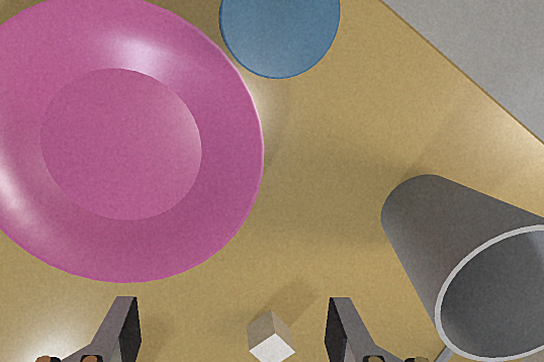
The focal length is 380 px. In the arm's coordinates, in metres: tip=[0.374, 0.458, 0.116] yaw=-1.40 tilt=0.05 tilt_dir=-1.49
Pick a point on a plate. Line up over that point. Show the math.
Plate: at (109, 139)
Going straight down, the gripper lands at: (225, 210)
Error right in the image: about -0.075 m
Error up in the image: about 0.046 m
Image right, in the arm's axes = (cos(yaw), sin(yaw)) = (cos(-1.40), sin(-1.40)) = (0.170, -0.985)
Image up, in the arm's axes = (-sin(yaw), cos(yaw)) = (0.985, 0.170)
Move = error right * image right + error up * image up = -0.075 * (0.170, -0.985) + 0.046 * (0.985, 0.170) = (0.033, 0.082) m
New position = tip + move = (0.374, 0.458) + (0.033, 0.082) = (0.407, 0.540) m
Length of the move = sqrt(0.033^2 + 0.082^2) = 0.088 m
Lined up to begin with (within 0.02 m)? 0.088 >= 0.02, so no
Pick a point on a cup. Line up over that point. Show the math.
Cup: at (493, 284)
Going straight down, the gripper lands at: (225, 210)
Error right in the image: about 0.171 m
Error up in the image: about -0.038 m
Image right, in the arm's axes = (cos(yaw), sin(yaw)) = (cos(-1.40), sin(-1.40)) = (0.170, -0.985)
Image up, in the arm's axes = (-sin(yaw), cos(yaw)) = (0.985, 0.170)
Move = error right * image right + error up * image up = 0.171 * (0.170, -0.985) + (-0.038) * (0.985, 0.170) = (-0.008, -0.175) m
New position = tip + move = (0.374, 0.458) + (-0.008, -0.175) = (0.366, 0.283) m
Length of the move = sqrt((-0.008)^2 + (-0.175)^2) = 0.175 m
Lined up to begin with (within 0.02 m)? 0.175 >= 0.02, so no
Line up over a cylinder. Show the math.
Cylinder: at (278, 33)
Going straight down, the gripper lands at: (225, 210)
Error right in the image: about 0.026 m
Error up in the image: about 0.112 m
Image right, in the arm's axes = (cos(yaw), sin(yaw)) = (cos(-1.40), sin(-1.40)) = (0.170, -0.985)
Image up, in the arm's axes = (-sin(yaw), cos(yaw)) = (0.985, 0.170)
Move = error right * image right + error up * image up = 0.026 * (0.170, -0.985) + 0.112 * (0.985, 0.170) = (0.115, -0.007) m
New position = tip + move = (0.374, 0.458) + (0.115, -0.007) = (0.489, 0.451) m
Length of the move = sqrt(0.115^2 + (-0.007)^2) = 0.115 m
Lined up to begin with (within 0.02 m)? 0.115 >= 0.02, so no
